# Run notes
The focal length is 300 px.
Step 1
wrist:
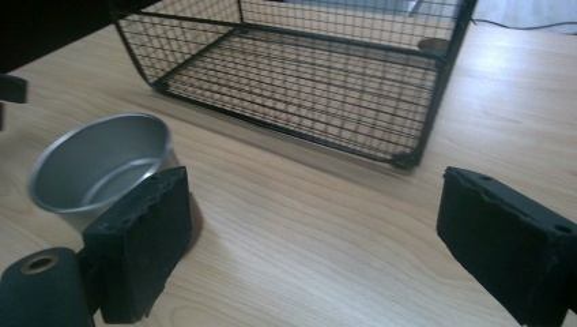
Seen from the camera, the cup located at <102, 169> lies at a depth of 8.4 inches.
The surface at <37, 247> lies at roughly 9.0 inches from the camera.
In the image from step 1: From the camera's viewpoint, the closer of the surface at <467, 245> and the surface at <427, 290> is the surface at <467, 245>.
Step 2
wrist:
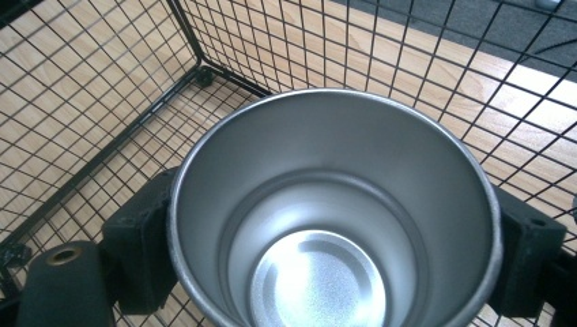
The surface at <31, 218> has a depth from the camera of 7.9 inches.
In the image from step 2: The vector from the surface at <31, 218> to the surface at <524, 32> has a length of 50.9 inches.
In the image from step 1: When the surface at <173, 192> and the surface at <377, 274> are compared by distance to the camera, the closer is the surface at <173, 192>.
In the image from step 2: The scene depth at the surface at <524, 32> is 37.5 inches.
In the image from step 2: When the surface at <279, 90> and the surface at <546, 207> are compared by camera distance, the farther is the surface at <279, 90>.
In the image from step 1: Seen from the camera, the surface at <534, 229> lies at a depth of 2.4 inches.
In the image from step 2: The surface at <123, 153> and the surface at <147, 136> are 0.8 inches apart.
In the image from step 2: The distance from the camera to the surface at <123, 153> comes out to 8.8 inches.
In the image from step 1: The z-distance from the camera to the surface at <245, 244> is 8.5 inches.
